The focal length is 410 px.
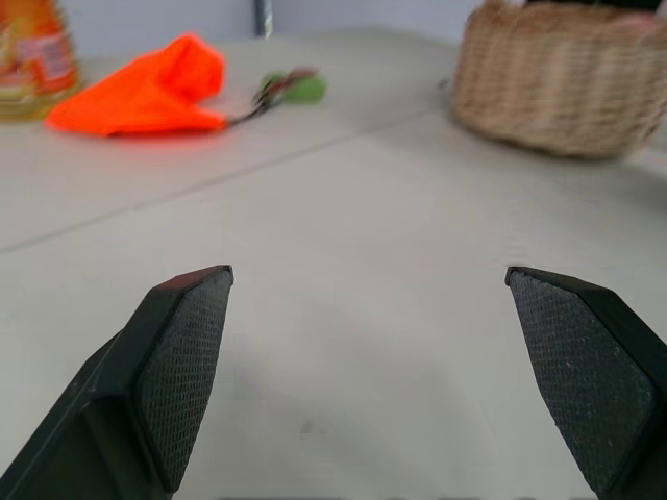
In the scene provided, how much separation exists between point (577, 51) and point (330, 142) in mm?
207

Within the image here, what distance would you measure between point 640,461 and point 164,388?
0.242ft

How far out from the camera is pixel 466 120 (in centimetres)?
40.1

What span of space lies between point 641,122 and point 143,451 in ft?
1.43

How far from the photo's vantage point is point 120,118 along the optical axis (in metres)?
0.34

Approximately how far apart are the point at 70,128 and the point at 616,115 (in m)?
0.47

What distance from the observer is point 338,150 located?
351 mm

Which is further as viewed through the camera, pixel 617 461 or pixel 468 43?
pixel 468 43

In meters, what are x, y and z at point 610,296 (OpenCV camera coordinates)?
(0.051, 0.008, 0.075)

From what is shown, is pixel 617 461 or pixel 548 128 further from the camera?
pixel 548 128

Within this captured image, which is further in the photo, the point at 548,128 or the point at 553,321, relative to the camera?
the point at 548,128

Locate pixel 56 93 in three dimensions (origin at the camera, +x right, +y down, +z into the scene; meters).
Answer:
(-0.263, -0.151, 0.385)

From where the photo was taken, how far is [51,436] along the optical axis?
0.175 feet

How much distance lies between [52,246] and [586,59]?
1.302 ft

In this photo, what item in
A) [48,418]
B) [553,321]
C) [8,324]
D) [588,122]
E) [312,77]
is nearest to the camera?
[48,418]

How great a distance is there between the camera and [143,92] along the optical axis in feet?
1.10

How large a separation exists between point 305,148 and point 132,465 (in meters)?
0.31

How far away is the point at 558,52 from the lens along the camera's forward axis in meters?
0.32

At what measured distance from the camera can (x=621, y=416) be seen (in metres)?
0.06

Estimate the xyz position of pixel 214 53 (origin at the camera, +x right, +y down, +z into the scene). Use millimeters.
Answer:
(-118, -196, 404)

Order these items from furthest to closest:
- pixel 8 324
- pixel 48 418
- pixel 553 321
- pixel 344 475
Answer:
1. pixel 8 324
2. pixel 344 475
3. pixel 553 321
4. pixel 48 418

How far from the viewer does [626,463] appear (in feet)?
0.20

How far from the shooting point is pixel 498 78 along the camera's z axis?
0.36 meters
